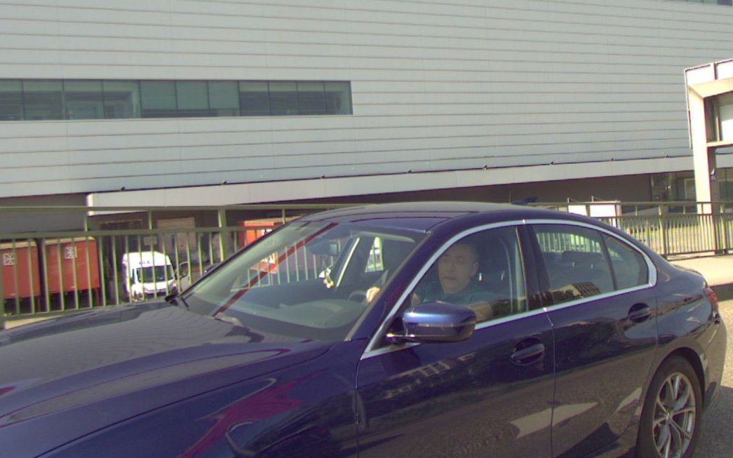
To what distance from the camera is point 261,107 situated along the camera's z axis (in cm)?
5392

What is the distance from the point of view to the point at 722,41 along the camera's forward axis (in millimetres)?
67912

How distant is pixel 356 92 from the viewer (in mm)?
50976

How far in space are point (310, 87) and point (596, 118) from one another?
26.6 m

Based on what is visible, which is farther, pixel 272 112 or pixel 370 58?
pixel 370 58

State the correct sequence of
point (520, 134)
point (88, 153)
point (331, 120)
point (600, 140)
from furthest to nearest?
point (600, 140)
point (520, 134)
point (331, 120)
point (88, 153)

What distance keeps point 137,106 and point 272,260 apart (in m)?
43.8

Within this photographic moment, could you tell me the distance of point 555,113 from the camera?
58.9 m

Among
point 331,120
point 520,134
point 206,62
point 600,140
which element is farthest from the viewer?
point 600,140

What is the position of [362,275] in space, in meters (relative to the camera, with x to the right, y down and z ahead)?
(-0.02, 0.28, 4.28)

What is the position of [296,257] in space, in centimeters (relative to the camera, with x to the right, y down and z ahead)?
(-39, 15, 396)

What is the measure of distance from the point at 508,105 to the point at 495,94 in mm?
1519

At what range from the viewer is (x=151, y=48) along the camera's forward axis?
44.8 metres

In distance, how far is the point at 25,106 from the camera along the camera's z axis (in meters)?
41.9

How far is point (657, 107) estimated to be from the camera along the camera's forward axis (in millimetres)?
64074

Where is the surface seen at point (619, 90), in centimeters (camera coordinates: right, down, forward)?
(2301, -1214, 6205)

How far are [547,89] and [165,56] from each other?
103 feet

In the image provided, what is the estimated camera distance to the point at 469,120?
181ft

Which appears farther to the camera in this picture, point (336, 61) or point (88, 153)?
point (336, 61)

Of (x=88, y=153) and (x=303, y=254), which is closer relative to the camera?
(x=303, y=254)

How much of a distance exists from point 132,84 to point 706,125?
37.3 meters

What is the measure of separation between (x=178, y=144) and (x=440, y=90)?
20.6m

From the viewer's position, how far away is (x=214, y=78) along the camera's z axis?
1830 inches
